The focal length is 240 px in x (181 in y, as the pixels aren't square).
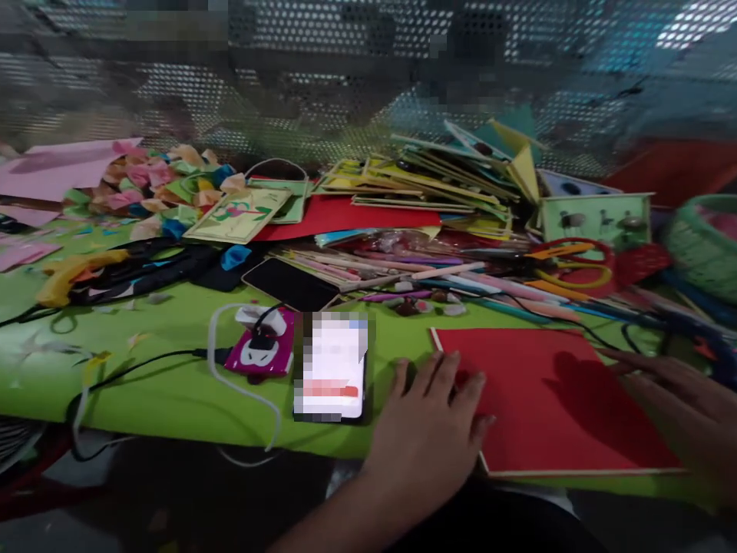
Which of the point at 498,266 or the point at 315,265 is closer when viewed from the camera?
the point at 315,265

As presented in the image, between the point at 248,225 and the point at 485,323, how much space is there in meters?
0.431

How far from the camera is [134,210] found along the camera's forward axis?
0.411 meters

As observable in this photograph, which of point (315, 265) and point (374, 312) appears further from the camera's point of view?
point (315, 265)

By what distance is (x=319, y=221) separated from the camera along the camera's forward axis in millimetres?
398

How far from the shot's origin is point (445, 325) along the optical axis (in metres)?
0.350

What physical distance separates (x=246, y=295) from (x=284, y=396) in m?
0.184

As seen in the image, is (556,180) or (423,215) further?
(556,180)

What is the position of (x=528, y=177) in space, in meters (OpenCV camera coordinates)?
(0.240, -0.201, 0.397)

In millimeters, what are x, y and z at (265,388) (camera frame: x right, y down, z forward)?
(-111, 159, 250)

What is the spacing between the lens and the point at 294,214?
1.432ft

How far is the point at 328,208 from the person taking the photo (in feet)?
1.390

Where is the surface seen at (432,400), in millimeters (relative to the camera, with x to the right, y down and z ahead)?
(63, 165, 251)

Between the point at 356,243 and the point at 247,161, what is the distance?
412 millimetres

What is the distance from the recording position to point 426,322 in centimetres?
35.0

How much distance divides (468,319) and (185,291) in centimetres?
41.4

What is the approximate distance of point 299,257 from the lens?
0.405m

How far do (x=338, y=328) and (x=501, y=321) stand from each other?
0.230 meters

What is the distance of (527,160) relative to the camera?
0.374 m

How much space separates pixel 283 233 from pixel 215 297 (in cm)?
17.2

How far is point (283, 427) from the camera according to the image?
0.766 feet

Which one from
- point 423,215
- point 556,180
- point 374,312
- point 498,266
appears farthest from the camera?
point 556,180

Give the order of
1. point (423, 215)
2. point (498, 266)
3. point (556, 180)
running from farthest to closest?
point (556, 180) > point (498, 266) > point (423, 215)
